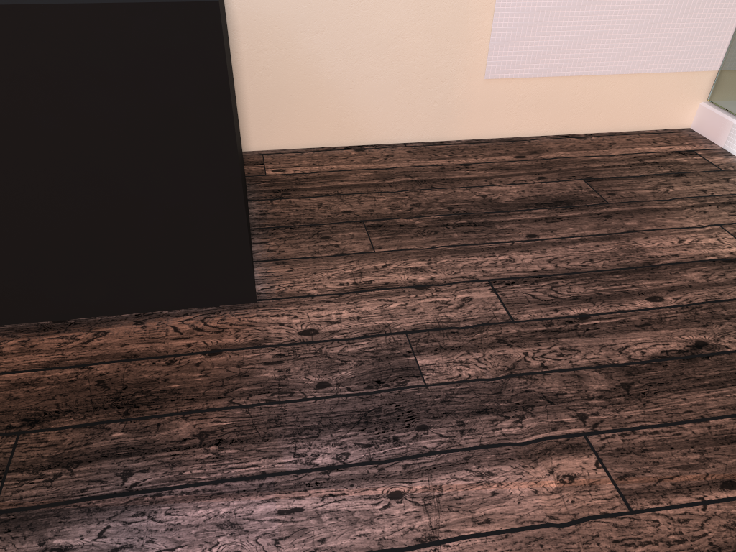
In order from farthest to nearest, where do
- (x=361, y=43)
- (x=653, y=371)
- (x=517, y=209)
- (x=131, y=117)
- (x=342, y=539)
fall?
(x=361, y=43)
(x=517, y=209)
(x=653, y=371)
(x=131, y=117)
(x=342, y=539)

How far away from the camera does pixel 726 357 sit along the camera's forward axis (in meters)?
1.63

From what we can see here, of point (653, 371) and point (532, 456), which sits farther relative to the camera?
point (653, 371)

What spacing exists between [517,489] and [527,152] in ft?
5.82

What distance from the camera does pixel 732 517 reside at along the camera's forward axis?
125 cm

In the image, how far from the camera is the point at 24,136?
1364 mm

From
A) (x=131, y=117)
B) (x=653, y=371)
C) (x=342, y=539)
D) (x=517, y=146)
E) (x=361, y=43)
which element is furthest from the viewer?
(x=517, y=146)

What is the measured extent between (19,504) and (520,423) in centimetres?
105

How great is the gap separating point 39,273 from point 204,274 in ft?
1.31

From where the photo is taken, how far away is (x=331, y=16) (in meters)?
2.38

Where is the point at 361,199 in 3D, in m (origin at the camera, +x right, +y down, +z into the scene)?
(-0.02, -0.37, 2.31)

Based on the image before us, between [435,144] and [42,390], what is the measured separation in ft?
6.11

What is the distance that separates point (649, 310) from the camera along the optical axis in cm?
179

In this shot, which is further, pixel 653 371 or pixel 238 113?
pixel 238 113

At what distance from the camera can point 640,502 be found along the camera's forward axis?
128 cm

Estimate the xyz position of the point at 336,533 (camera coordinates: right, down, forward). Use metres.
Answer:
(-0.06, 0.44, 1.21)

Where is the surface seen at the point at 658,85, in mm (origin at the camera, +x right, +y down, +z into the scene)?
(1276, -950, 2796)

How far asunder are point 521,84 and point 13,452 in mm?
2291

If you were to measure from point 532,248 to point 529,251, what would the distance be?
0.9 inches

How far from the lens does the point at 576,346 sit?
1655mm

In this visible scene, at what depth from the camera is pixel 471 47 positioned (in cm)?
255

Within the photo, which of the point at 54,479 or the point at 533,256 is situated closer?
the point at 54,479

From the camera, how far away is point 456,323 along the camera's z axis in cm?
172
